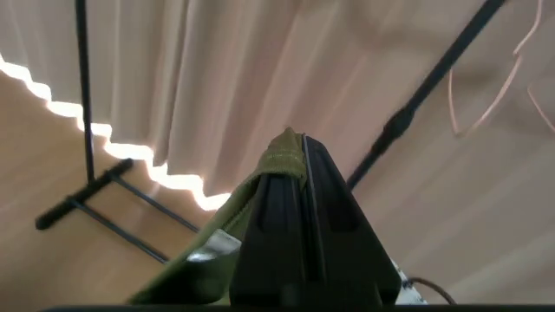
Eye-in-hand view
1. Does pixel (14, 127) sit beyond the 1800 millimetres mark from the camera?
no
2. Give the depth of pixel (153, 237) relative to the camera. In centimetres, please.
96.4 centimetres
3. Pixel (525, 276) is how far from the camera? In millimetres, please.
854 millimetres
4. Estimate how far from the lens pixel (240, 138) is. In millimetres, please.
973 millimetres
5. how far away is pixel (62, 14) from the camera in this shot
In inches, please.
34.1 inches
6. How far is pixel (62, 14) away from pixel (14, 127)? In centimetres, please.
51.4 centimetres
